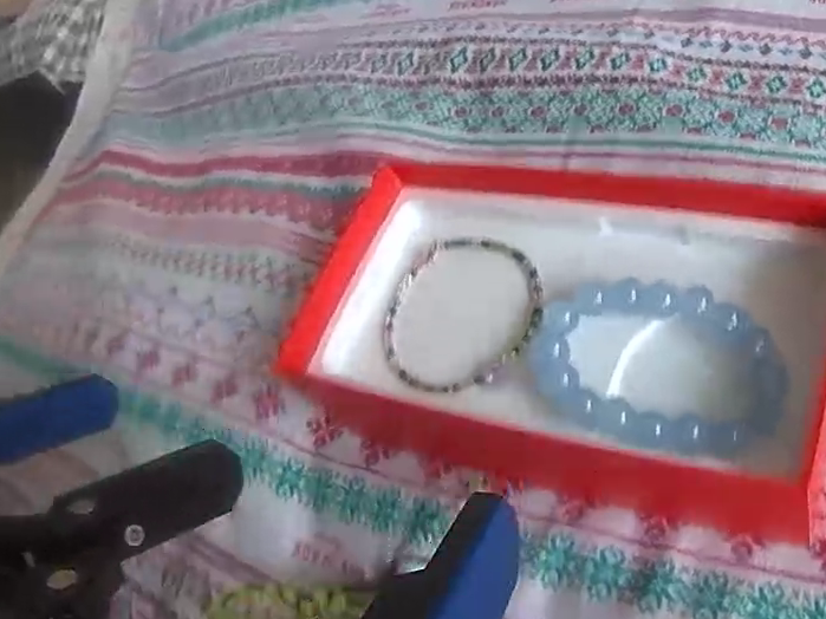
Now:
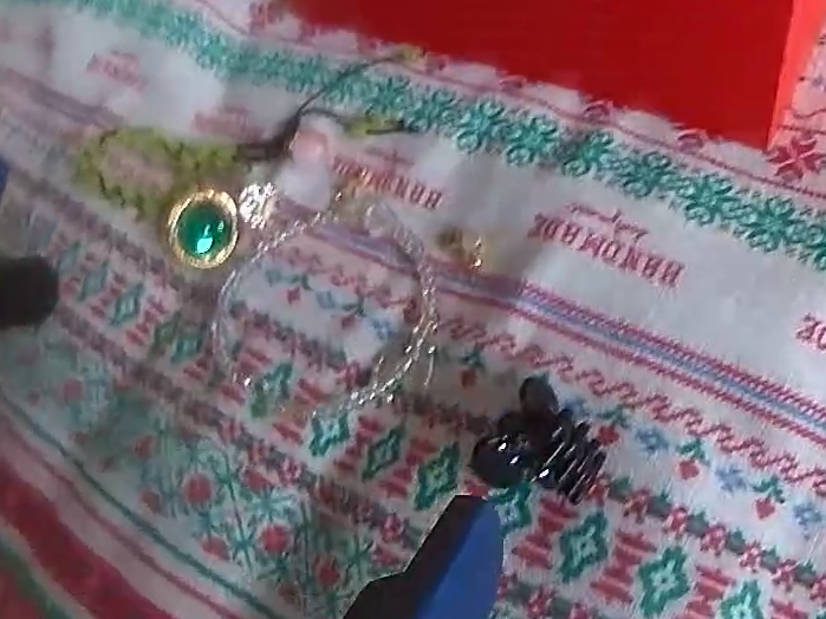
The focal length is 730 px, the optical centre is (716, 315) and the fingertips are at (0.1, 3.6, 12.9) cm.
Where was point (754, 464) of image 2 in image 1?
out of view
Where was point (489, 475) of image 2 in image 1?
out of view
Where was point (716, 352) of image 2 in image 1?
out of view
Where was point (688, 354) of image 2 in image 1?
out of view
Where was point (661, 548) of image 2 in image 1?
out of view
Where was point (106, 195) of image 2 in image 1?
out of view
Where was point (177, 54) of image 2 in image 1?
[257, 485]
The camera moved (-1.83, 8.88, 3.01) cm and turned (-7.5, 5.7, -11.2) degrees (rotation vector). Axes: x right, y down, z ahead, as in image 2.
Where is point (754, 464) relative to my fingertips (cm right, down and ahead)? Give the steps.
Match in image 1: out of view, so can't triangulate
Depth by eye ≈ 15.6 cm
Right of the camera = (x - centre x) × depth / focal length = (754 - 716) × 15.6 / 730 = 0.8 cm
Down from the camera = (y - centre y) × depth / focal length = (464 - 315) × 15.6 / 730 = 3.2 cm
From the fingertips = (right, down, depth) - fingertips = (0.8, 3.2, 15.6) - (0.1, 3.6, 12.9) = (0.7, -0.4, 2.7) cm
Would the fingertips close on that exact spot? no
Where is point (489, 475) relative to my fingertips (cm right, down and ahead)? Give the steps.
Match in image 1: out of view, so can't triangulate
Depth by eye ≈ 14.4 cm
Right of the camera ≈ -4.7 cm
Down from the camera ≈ 3.3 cm
From the fingertips = (right, down, depth) - fingertips = (-4.7, 3.3, 14.4) - (0.1, 3.6, 12.9) = (-4.8, -0.3, 1.5) cm
Would the fingertips close on that exact spot? no
